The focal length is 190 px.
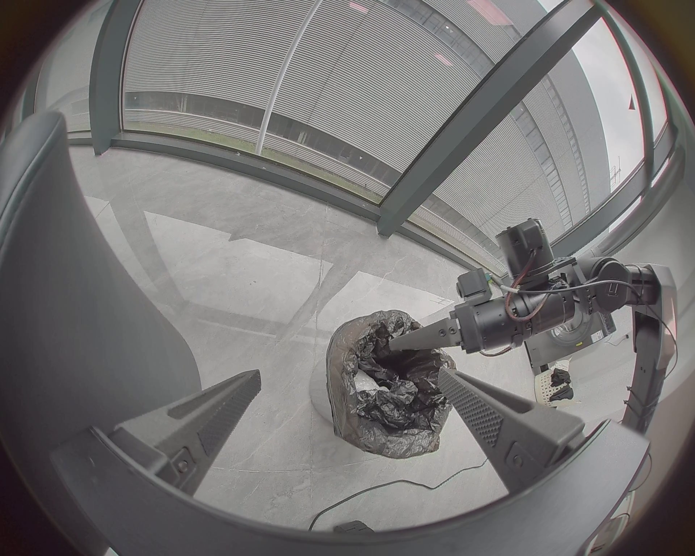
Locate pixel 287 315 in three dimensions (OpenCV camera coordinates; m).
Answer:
(-0.157, 0.098, 0.479)

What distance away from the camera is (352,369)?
0.230m

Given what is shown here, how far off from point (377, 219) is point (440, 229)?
0.431 m

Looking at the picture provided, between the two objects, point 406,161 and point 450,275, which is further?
point 450,275

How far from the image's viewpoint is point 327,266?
0.629 metres

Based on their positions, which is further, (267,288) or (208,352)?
(267,288)

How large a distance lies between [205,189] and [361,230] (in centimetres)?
64.7

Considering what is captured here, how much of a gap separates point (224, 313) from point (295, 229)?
0.370m

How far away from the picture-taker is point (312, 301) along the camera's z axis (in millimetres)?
536

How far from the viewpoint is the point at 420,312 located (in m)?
0.740

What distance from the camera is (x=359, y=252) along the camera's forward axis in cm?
74.4

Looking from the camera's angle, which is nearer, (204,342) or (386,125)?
(204,342)

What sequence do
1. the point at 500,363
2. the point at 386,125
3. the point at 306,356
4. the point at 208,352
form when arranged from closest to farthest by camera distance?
the point at 208,352
the point at 306,356
the point at 386,125
the point at 500,363

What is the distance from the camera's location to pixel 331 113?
0.547m

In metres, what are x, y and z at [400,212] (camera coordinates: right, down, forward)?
(0.232, -0.290, 0.777)

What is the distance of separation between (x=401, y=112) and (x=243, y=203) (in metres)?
0.671

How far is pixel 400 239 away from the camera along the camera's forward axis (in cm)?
96.0

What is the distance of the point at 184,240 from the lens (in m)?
0.420

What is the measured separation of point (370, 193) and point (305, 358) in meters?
0.779

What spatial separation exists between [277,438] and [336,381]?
271mm

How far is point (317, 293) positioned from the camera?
1.830 feet

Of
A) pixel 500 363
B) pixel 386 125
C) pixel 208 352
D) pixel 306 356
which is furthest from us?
pixel 500 363

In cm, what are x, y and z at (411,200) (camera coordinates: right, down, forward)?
(26.6, -32.5, 72.3)
